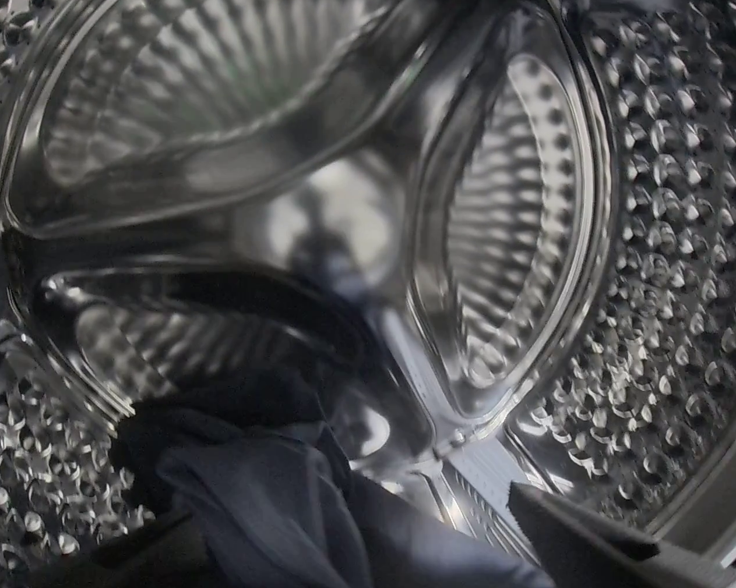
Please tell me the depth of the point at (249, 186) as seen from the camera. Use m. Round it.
0.17
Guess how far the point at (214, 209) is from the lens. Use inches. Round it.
7
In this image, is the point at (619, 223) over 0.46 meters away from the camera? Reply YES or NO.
NO
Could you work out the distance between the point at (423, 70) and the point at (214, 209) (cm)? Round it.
15
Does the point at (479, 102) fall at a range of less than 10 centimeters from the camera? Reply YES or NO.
NO
